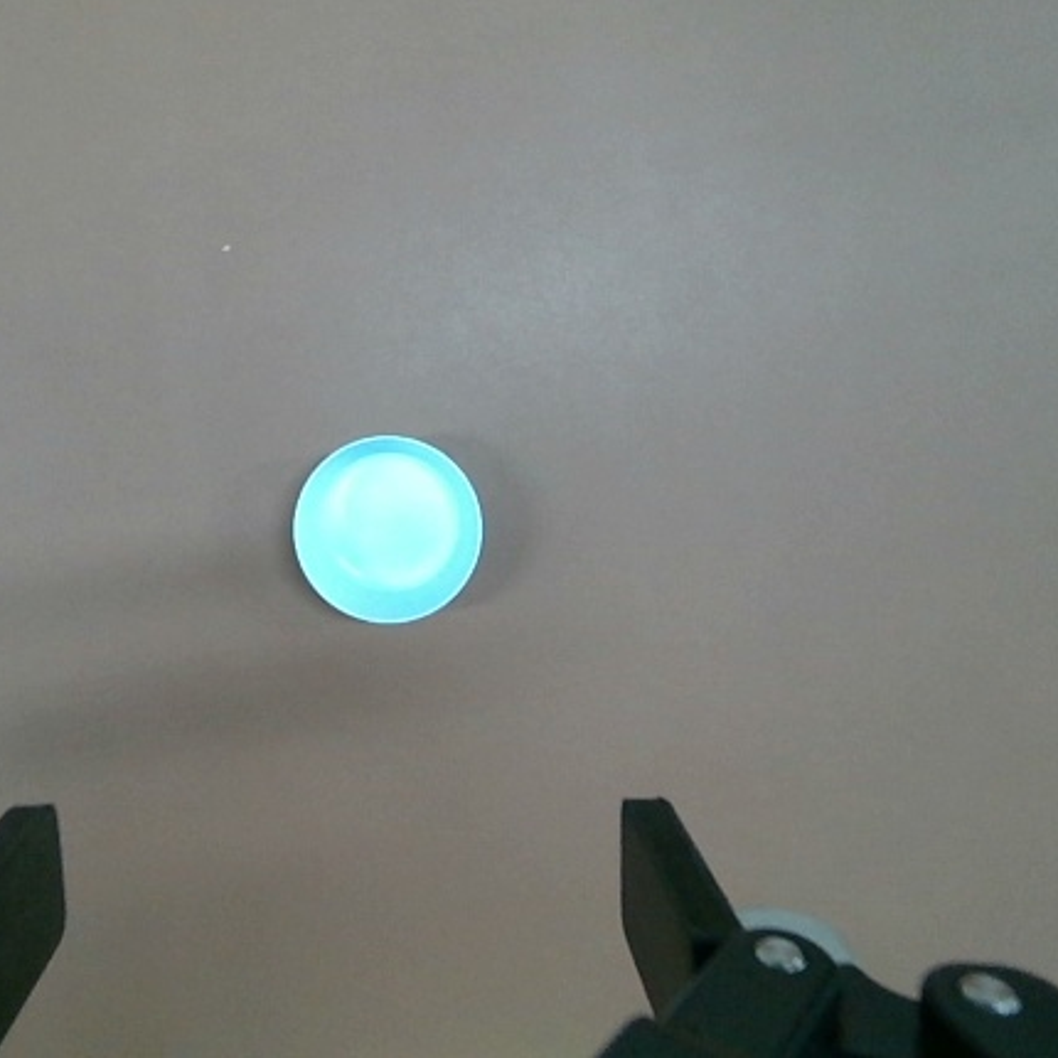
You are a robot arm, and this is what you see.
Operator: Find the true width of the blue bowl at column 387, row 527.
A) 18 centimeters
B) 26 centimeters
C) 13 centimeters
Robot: C
